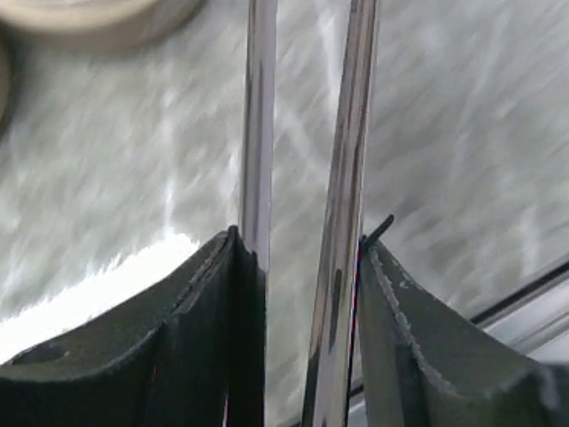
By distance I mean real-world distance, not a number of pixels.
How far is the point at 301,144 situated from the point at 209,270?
0.173 m

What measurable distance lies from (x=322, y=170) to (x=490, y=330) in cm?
10.4

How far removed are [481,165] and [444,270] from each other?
54 mm

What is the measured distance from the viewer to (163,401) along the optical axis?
3.21 inches

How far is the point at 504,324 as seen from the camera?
0.263 meters

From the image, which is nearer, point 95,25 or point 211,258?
point 211,258

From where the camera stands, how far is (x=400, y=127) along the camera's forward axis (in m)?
0.283

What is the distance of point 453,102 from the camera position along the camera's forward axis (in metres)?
0.284

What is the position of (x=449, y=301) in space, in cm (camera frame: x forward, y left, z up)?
(26.6, -7.4, -3.9)

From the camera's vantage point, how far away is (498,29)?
11.48 inches

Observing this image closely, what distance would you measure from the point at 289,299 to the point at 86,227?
97mm

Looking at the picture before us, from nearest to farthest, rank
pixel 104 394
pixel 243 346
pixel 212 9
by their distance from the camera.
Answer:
pixel 104 394 < pixel 243 346 < pixel 212 9

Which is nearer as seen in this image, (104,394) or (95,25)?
(104,394)

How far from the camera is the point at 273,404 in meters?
0.260

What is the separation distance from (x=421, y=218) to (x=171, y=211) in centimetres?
11.5

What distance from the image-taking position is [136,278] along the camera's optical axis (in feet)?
0.891

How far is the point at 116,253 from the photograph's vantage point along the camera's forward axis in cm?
27.4

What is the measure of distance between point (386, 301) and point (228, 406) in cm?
4.4

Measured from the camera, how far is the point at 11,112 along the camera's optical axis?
0.288 meters

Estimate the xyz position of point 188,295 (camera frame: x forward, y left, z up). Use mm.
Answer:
(103, 16, -14)

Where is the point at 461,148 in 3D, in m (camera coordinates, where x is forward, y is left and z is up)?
(0.280, -0.085, 0.031)

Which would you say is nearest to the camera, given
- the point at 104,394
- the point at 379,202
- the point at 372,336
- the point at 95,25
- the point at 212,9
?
the point at 104,394
